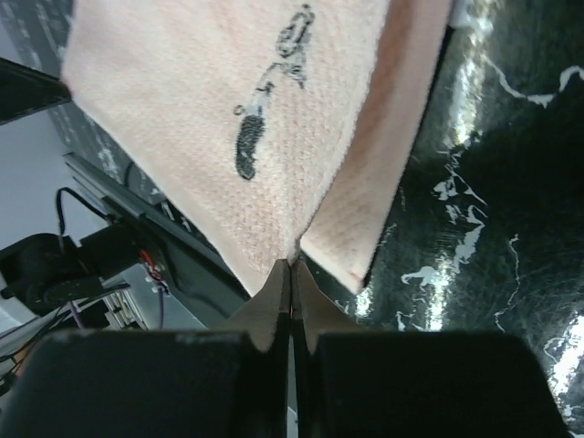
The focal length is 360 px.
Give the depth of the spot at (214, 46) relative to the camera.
Maybe 17.4 cm.

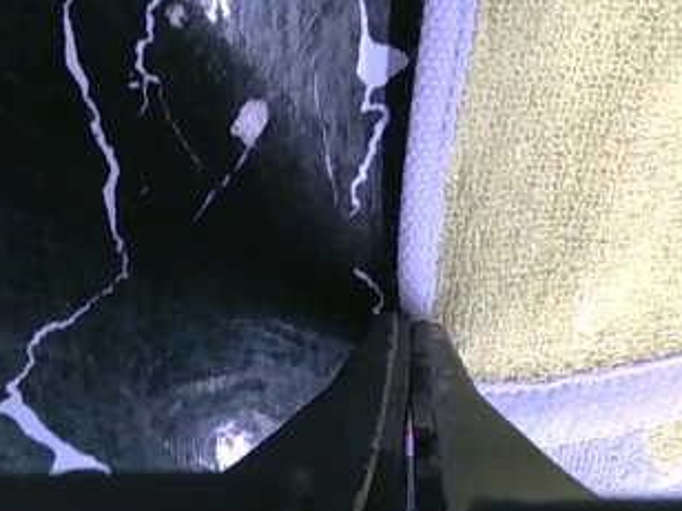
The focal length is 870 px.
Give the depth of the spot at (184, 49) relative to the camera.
Maybe 11.8 cm.

